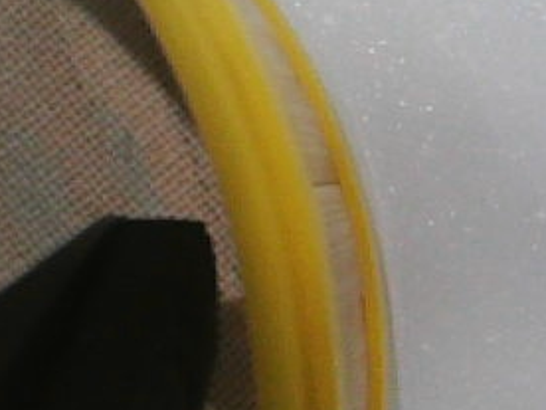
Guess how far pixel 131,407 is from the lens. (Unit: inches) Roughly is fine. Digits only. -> 3
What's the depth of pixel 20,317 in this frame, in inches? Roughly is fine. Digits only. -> 4
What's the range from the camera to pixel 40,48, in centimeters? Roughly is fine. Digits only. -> 15
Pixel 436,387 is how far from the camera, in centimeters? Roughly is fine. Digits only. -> 17
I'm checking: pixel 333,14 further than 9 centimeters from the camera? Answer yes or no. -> yes
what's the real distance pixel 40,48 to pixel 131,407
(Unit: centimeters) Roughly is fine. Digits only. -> 8
